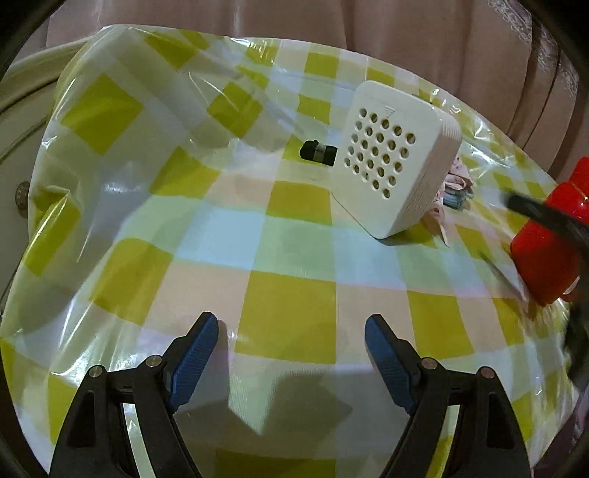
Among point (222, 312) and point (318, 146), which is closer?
point (222, 312)

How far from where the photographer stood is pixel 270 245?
0.162 metres

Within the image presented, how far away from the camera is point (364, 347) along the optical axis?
0.394ft

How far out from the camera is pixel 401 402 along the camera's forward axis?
0.065m

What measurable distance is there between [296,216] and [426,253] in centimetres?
12.5

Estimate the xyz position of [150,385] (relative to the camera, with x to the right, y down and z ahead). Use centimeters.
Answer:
(-4.8, 4.6, 5.6)

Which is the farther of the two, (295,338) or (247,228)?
(247,228)

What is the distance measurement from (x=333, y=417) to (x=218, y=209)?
0.168 metres

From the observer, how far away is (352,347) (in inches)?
4.71

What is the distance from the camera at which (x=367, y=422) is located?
0.291 ft

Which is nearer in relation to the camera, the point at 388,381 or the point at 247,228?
the point at 388,381

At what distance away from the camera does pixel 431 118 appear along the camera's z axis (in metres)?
0.103

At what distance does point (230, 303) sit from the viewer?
128 millimetres

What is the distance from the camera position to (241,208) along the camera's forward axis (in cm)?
18.3

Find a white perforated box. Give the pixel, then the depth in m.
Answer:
(394, 158), 0.138 m

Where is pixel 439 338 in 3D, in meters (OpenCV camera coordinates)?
(0.104, 0.061, 0.127)

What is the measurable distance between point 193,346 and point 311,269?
9.4 centimetres

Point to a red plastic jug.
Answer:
[549, 243]

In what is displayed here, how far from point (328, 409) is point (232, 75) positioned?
1.032 ft
